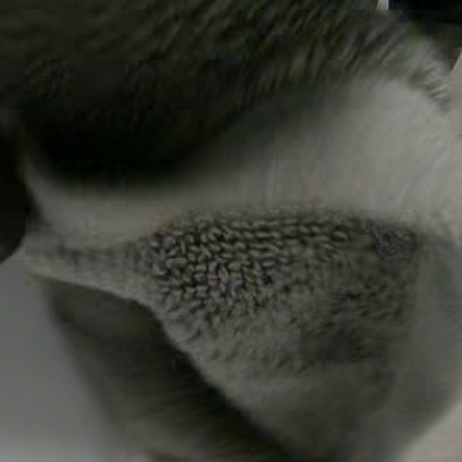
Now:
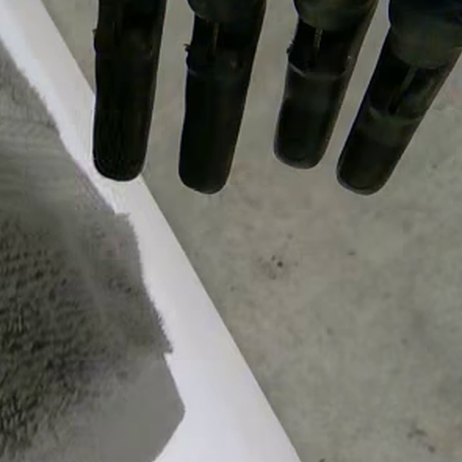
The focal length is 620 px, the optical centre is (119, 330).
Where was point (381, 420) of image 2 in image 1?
out of view
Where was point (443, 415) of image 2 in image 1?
out of view
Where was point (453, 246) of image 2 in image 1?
out of view
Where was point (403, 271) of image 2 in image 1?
out of view
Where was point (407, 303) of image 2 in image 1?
out of view
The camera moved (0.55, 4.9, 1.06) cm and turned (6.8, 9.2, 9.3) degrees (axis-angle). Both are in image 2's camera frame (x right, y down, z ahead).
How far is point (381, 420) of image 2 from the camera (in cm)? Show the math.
In image 1: out of view, so can't triangulate
Depth by eye: about 57.5 cm
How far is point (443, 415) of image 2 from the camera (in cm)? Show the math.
In image 1: out of view, so can't triangulate
Depth by eye: about 55.5 cm
